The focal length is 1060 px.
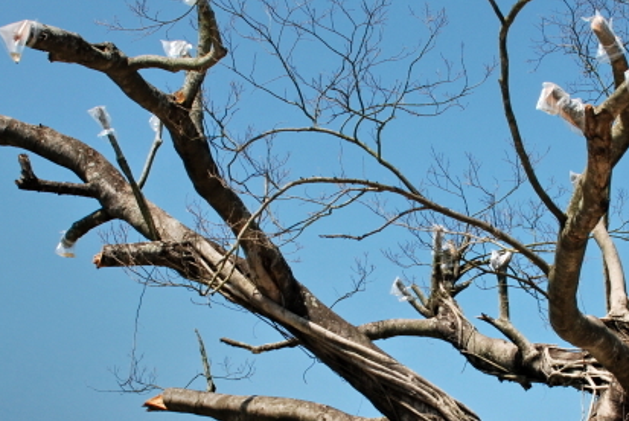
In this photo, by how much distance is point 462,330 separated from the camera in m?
6.66

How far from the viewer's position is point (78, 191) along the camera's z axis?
6029mm

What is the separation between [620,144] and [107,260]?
9.74 feet

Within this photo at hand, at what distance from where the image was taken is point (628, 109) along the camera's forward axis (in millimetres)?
3955

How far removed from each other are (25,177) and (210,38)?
4.48 ft

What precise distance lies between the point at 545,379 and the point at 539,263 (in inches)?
48.8

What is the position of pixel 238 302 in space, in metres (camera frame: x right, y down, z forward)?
(-0.40, 0.49, 5.66)

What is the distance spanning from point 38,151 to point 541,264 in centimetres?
284

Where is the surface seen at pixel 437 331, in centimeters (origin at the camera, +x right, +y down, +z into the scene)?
(79, 78, 675)

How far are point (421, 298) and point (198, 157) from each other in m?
2.19

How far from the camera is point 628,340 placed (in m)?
6.02

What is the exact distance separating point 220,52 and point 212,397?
1910mm

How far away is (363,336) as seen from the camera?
5.75 metres

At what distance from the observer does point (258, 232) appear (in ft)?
17.7

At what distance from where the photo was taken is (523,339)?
20.1 feet

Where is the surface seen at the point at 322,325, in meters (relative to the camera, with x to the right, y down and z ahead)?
(0.04, 0.61, 5.62)

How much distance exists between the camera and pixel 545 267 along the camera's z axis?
17.1 ft

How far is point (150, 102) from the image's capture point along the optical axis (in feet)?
17.1
